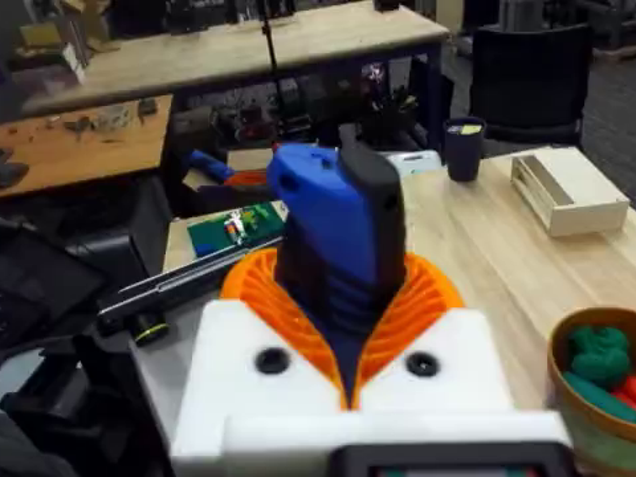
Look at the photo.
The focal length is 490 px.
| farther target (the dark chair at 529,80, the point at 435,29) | The point at 435,29. |
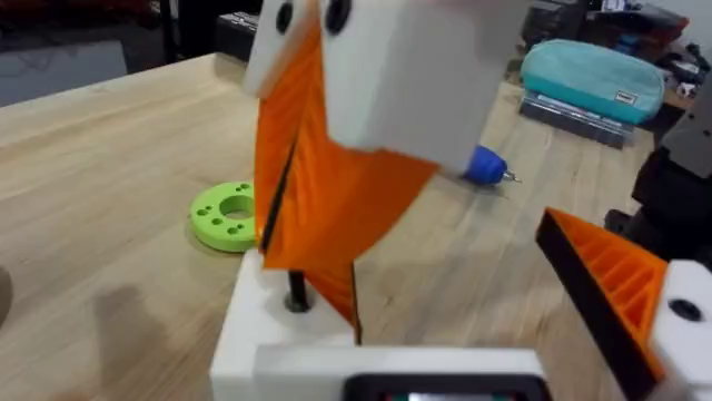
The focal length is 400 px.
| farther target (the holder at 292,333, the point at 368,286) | The point at 368,286. |
